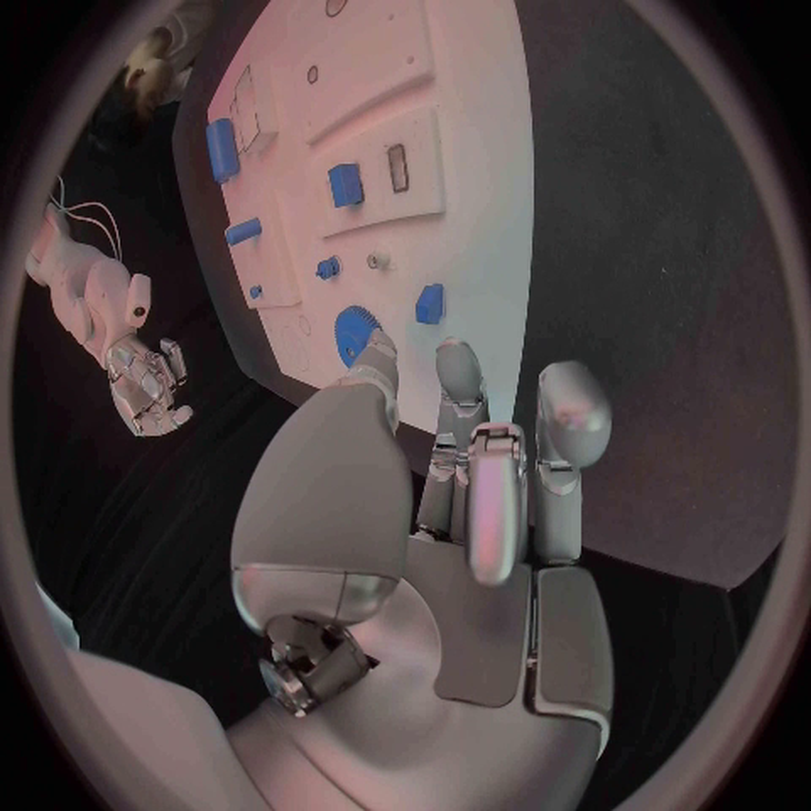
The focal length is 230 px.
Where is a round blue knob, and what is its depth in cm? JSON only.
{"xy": [355, 325], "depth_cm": 19.8}
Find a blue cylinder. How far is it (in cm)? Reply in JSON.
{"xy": [235, 235], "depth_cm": 17.0}
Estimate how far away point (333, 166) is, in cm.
13.0
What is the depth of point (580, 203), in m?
0.079
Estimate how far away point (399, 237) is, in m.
0.145
